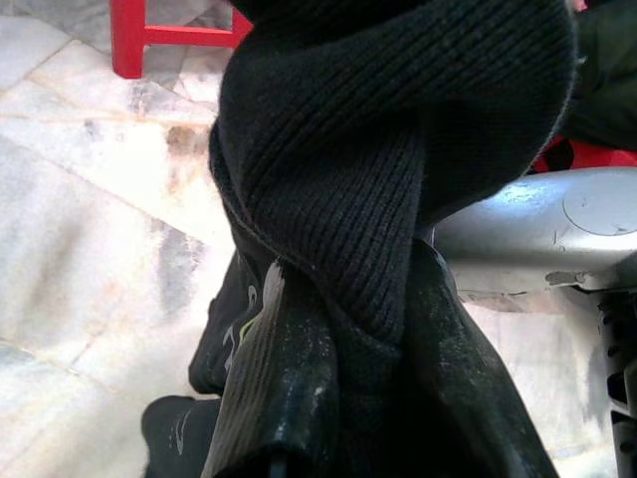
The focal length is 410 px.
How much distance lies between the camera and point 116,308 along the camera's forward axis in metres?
0.722

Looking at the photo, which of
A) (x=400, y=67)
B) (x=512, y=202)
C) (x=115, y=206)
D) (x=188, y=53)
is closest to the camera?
(x=400, y=67)

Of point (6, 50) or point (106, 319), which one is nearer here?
point (106, 319)

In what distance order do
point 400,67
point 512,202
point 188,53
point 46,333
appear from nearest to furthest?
point 400,67 → point 512,202 → point 46,333 → point 188,53

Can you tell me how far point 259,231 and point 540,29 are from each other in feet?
0.161

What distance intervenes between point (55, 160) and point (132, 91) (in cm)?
25.0

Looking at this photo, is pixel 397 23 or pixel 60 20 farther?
pixel 60 20

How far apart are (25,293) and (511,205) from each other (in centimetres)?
76.1

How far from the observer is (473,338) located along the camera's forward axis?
0.189ft

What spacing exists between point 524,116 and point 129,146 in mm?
945

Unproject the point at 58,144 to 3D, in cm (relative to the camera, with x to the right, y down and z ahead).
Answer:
(-53.9, -18.9, 80.8)

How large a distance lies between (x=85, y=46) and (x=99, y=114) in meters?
0.197

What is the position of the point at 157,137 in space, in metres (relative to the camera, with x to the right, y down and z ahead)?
(-0.376, -0.228, 0.907)

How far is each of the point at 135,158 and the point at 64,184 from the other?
0.149m

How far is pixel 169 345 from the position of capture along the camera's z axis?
2.385 feet

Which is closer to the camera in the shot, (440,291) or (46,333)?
(440,291)

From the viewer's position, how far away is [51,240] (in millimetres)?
725

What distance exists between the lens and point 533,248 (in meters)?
0.256

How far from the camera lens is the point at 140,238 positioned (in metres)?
0.794

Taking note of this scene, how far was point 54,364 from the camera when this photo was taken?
2.131 feet

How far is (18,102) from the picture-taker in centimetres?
81.8

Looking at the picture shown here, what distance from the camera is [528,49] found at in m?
0.055

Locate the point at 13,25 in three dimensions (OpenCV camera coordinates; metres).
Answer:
(-0.688, -0.472, 0.887)
